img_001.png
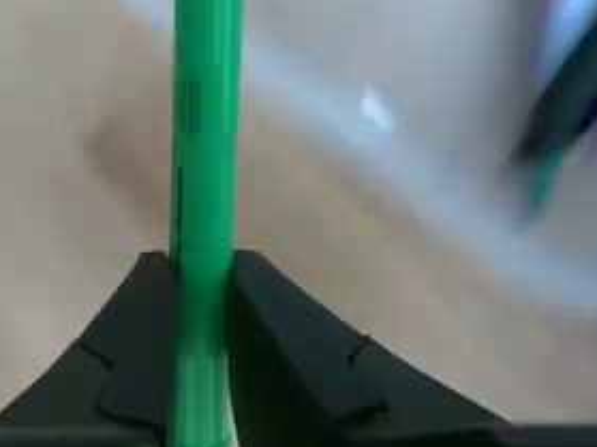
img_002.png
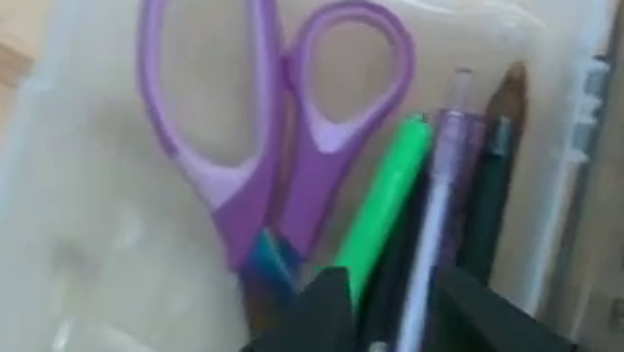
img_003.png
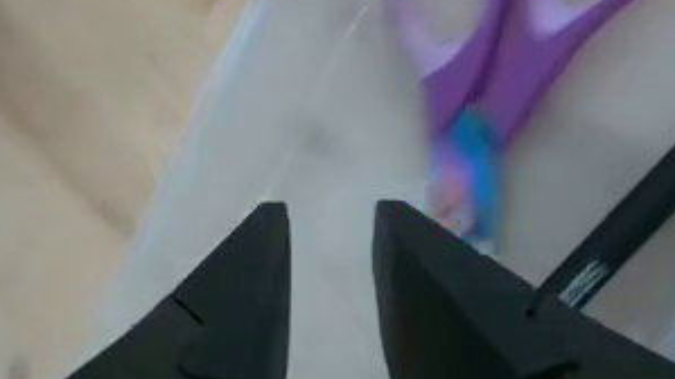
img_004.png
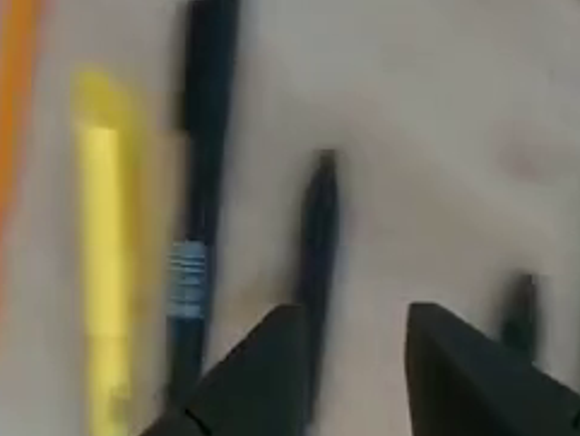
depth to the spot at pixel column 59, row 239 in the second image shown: 7.6 inches
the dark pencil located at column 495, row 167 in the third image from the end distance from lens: 6.9 inches
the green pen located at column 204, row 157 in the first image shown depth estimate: 3.8 inches
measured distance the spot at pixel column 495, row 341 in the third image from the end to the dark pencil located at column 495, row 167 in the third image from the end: 4.1 inches
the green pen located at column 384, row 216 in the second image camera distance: 6.8 inches
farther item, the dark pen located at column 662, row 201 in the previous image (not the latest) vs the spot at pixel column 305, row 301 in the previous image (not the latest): the spot at pixel column 305, row 301 in the previous image (not the latest)
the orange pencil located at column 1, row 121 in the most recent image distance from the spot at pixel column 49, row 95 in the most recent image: 0.5 inches
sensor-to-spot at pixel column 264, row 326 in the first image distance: 3.4 inches
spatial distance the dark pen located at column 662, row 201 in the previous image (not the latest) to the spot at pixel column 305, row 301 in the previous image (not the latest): 4.1 inches
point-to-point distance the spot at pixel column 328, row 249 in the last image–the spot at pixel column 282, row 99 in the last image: 1.4 inches
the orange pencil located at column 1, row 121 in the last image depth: 7.2 inches
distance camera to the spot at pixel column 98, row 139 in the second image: 7.7 inches
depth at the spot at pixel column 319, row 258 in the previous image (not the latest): 9.0 inches
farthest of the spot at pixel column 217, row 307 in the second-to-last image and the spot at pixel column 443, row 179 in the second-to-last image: the spot at pixel column 443, row 179 in the second-to-last image
